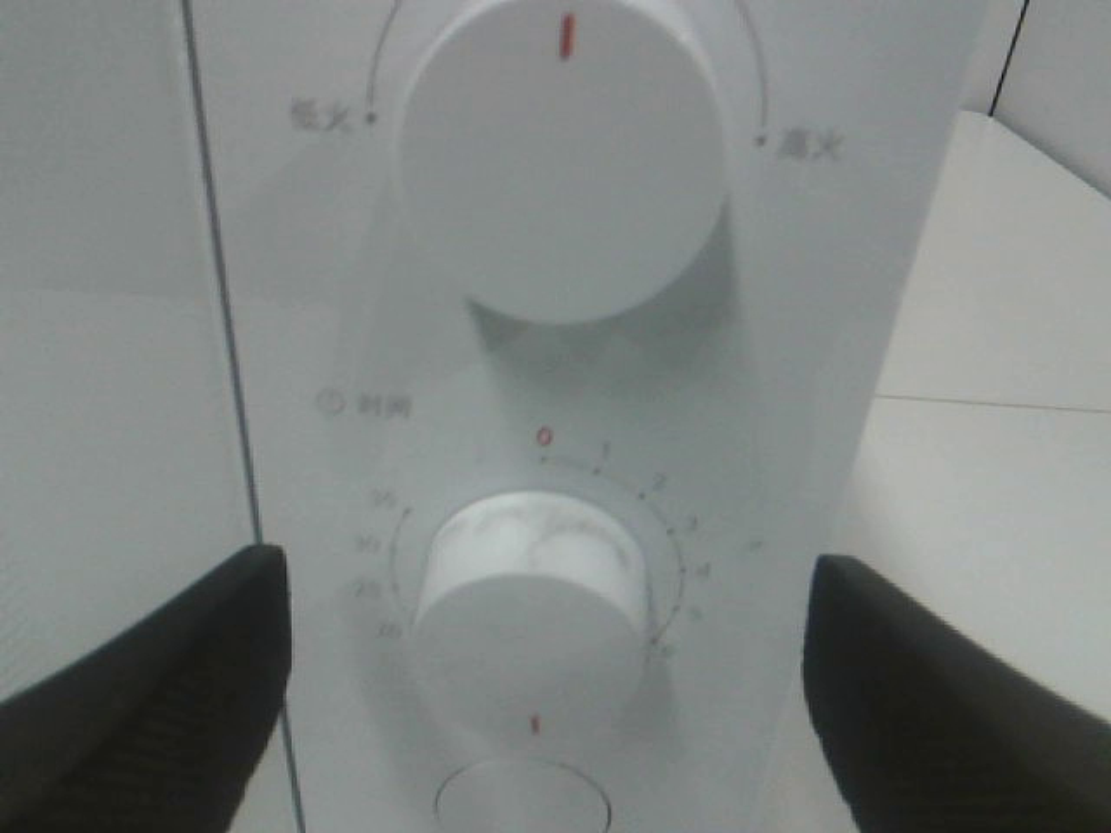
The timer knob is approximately 3 cm in width.
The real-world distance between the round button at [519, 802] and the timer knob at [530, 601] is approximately 7 cm.
